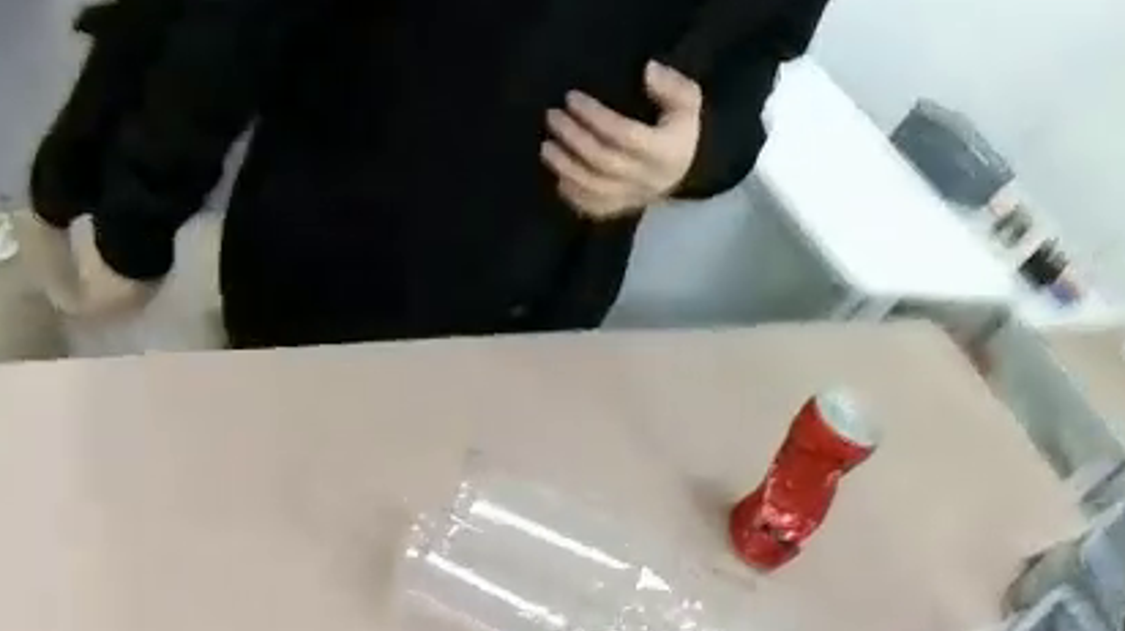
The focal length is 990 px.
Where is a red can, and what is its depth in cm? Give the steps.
Location: (804, 484)
Edges: (744, 558), (855, 403)
Size in the image = sqrt((855 - 744)**2 + (558 - 403)**2) = 191 px
True size ~ 12.6 cm
Distance from the camera = focal length * true size / size in the image = 990 * 12.6 / 191 = 65.3 cm
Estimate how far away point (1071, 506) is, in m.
1.097
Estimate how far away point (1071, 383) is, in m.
1.841
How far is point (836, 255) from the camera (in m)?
1.188
